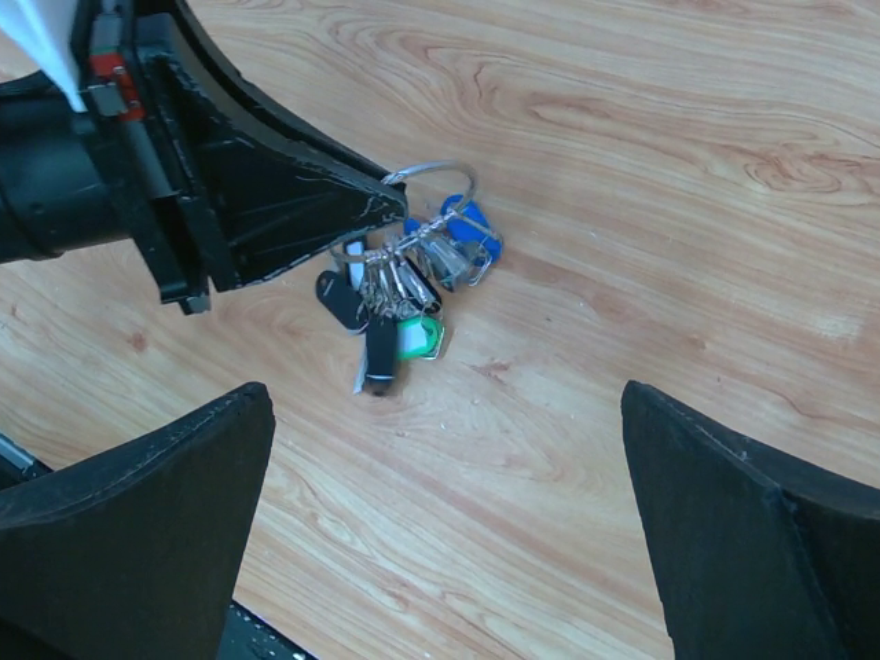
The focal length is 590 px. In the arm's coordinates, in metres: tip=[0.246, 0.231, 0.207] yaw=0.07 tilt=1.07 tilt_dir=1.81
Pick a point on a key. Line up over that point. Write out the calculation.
Key: at (341, 299)
Where the gripper would land: (540, 412)
Error right in the picture ~ -0.118 m
Error up in the picture ~ 0.070 m
Picture right, in the arm's axes = (cos(yaw), sin(yaw)) = (cos(0.07), sin(0.07)) = (0.998, 0.070)
Picture up, in the arm's axes = (-sin(yaw), cos(yaw)) = (-0.070, 0.998)
Move = error right * picture right + error up * picture up = -0.118 * (0.998, 0.070) + 0.070 * (-0.070, 0.998) = (-0.123, 0.062) m
New position = tip + move = (0.246, 0.231) + (-0.123, 0.062) = (0.123, 0.293) m
Length of the move = sqrt((-0.123)**2 + 0.062**2) = 0.138 m
Lined up already (within 0.02 m)? 0.138 >= 0.02, so no
